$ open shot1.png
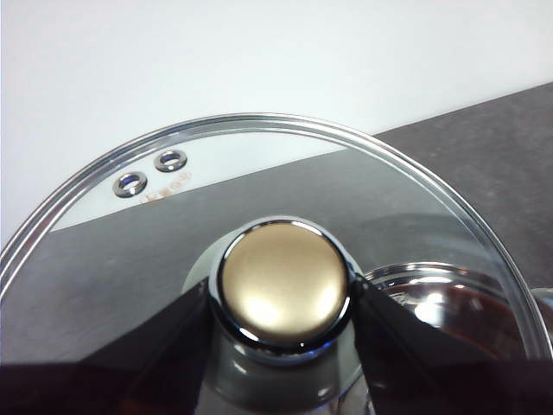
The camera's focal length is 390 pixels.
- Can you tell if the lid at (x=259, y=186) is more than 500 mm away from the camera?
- yes
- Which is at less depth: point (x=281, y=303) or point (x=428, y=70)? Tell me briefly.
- Point (x=281, y=303) is closest.
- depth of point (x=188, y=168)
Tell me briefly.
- Approximately 800 mm.
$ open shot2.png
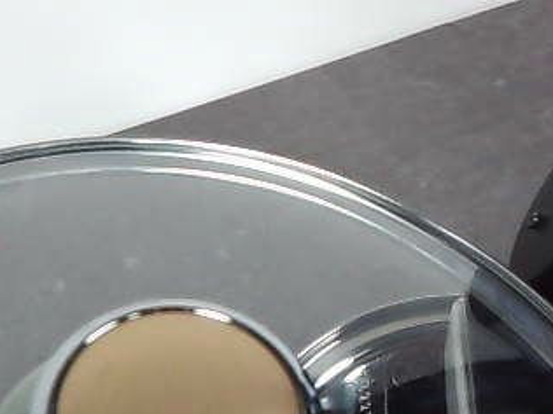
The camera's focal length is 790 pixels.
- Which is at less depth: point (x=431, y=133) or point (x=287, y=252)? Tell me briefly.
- Point (x=287, y=252) is closest.
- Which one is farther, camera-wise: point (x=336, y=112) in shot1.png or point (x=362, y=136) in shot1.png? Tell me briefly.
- Point (x=336, y=112) in shot1.png sits farther back.
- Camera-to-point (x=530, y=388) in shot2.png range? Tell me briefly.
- 170 mm or so.
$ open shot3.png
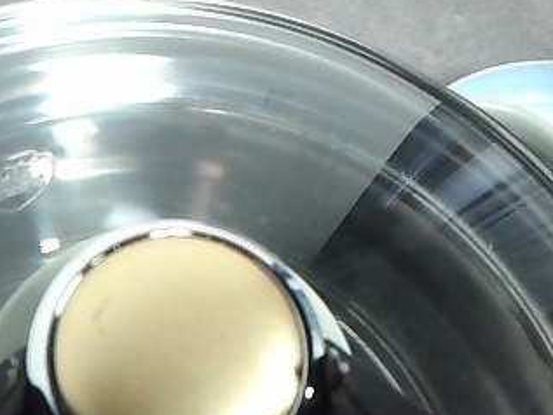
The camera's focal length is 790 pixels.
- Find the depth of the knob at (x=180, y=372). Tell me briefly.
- 111 mm, roughly.
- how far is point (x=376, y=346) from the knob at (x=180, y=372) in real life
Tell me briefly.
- Approximately 90 mm.
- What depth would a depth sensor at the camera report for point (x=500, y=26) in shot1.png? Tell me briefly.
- Depth: 818 mm.
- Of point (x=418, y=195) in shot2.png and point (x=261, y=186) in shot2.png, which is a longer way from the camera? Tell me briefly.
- Point (x=418, y=195) in shot2.png, by depth.
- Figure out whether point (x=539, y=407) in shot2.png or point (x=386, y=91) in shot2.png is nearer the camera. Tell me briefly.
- Should be point (x=539, y=407) in shot2.png.
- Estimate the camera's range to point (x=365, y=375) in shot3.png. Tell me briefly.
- Roughly 120 mm from the viewpoint.
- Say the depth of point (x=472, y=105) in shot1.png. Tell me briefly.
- 926 mm.
